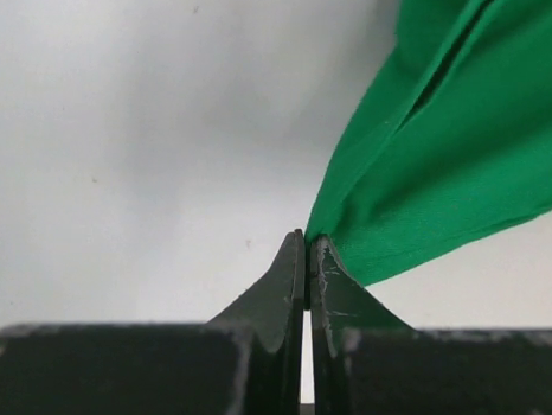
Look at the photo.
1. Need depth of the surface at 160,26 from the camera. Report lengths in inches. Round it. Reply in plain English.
Seen from the camera, the surface at 160,26 lies at a depth of 9 in.
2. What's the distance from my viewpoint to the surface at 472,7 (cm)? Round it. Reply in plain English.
Relative to the camera, the surface at 472,7 sits at a depth of 23 cm.
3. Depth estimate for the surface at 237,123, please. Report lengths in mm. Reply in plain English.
The surface at 237,123 appears at a camera distance of 247 mm.
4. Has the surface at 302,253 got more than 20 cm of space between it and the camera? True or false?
False.
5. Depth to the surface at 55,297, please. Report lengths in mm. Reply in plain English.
From the lens, the surface at 55,297 is about 252 mm away.
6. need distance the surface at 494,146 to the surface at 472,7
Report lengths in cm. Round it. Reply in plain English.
The Euclidean distance from the surface at 494,146 to the surface at 472,7 measures 7 cm.
